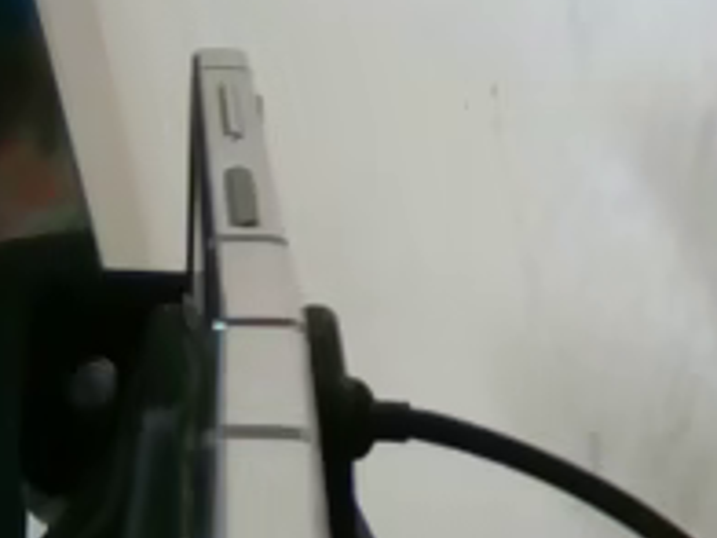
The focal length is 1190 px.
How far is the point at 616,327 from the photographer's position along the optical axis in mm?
526

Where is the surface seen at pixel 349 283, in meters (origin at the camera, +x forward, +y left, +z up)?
(0.496, 0.005, -0.007)

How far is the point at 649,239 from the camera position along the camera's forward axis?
1.616ft

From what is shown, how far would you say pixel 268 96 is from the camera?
434mm

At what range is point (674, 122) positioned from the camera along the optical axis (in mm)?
454

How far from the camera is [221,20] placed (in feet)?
1.35

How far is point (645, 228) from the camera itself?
1.601ft

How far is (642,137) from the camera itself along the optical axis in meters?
0.46

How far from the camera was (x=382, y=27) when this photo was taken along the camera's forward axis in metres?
0.42

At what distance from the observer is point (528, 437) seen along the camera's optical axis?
1.869ft
